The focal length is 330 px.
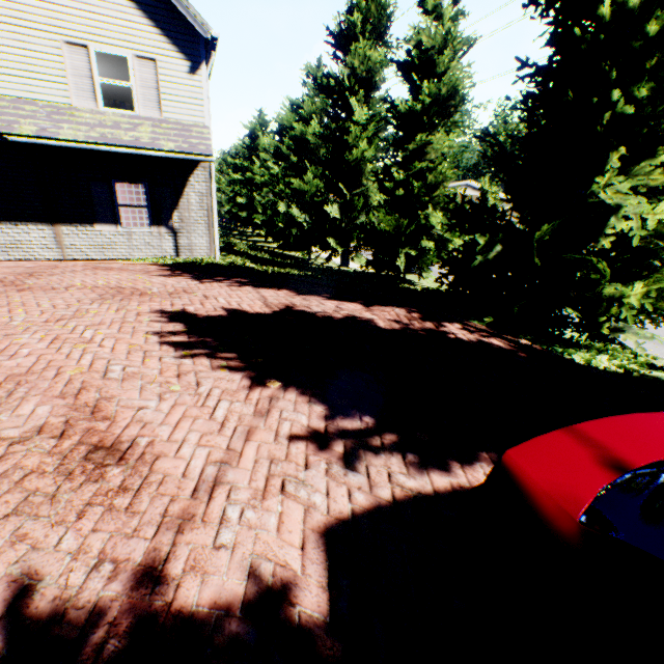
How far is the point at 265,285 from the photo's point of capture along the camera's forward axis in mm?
8297

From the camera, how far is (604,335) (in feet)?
23.0

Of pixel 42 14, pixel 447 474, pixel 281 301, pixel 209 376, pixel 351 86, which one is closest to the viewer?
pixel 447 474

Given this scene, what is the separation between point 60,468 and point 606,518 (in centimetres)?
347

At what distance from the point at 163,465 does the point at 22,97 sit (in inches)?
496

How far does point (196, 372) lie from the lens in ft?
13.0

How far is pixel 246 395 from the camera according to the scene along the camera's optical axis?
3686mm

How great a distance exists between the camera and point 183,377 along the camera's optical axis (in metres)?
3.86

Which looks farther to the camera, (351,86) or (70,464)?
(351,86)

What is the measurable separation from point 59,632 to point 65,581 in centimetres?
26

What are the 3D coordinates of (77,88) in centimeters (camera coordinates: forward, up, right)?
(973, 713, -747)

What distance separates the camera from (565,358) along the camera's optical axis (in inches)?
217

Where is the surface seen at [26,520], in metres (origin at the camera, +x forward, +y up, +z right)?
(2.19, -1.24, -2.01)

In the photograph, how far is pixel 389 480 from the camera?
2.92 meters

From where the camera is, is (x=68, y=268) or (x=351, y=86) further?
(x=351, y=86)

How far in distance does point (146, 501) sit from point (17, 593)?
740mm

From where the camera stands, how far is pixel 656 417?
7.30 ft

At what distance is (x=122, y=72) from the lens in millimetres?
13320

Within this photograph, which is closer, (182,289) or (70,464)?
(70,464)

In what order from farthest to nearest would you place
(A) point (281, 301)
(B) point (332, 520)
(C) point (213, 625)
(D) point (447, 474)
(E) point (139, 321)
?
(A) point (281, 301)
(E) point (139, 321)
(D) point (447, 474)
(B) point (332, 520)
(C) point (213, 625)

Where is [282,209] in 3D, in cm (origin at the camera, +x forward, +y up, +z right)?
(2484, 920, -369)

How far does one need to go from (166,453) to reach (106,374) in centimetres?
163

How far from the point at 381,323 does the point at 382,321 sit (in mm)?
119
